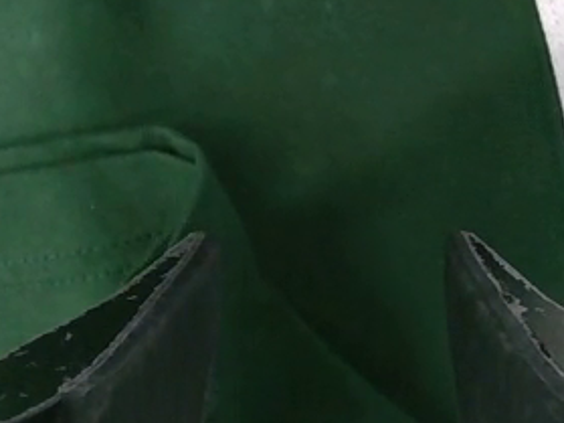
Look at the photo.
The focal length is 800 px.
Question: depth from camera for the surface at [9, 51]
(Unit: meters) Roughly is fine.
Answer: 0.18

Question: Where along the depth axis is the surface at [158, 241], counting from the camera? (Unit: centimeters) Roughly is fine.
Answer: 18

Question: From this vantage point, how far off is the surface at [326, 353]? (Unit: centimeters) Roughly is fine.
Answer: 19

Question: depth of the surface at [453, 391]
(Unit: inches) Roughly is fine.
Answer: 7

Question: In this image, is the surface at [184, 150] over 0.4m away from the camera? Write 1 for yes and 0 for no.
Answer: 0

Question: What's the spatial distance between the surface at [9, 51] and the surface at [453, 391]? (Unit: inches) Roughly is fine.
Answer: 5

